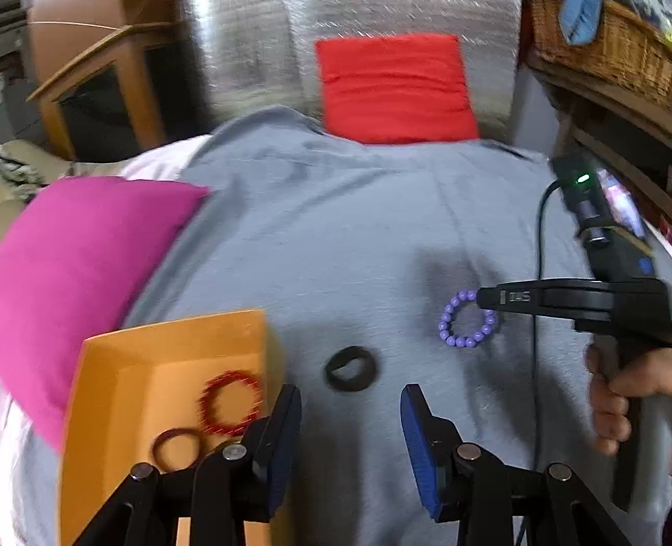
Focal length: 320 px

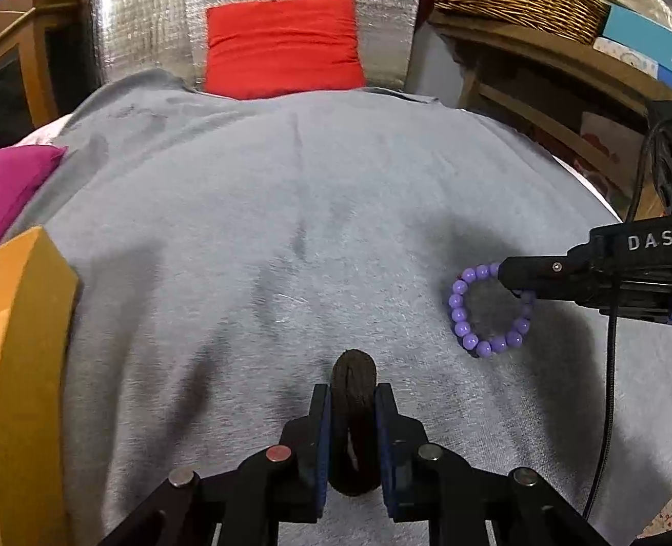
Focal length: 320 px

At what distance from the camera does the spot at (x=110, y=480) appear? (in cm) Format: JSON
{"value_cm": 10.4}
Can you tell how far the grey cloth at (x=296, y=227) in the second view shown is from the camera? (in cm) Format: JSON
{"value_cm": 24.0}
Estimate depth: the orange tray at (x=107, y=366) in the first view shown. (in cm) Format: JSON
{"value_cm": 25.3}
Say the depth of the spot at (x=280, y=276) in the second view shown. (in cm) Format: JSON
{"value_cm": 20.4}
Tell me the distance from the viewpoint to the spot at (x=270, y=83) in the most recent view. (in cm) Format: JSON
{"value_cm": 62.9}
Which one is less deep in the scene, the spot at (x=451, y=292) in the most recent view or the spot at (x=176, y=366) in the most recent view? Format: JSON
{"value": "spot at (x=176, y=366) in the most recent view"}
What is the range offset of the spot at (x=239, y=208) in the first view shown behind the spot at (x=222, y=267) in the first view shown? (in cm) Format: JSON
{"value_cm": 9.6}
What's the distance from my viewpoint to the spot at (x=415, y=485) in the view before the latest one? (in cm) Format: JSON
{"value_cm": 18.0}
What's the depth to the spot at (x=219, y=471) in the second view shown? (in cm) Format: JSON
{"value_cm": 11.9}
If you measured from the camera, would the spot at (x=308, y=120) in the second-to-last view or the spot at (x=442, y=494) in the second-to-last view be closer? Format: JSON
{"value": "spot at (x=442, y=494) in the second-to-last view"}
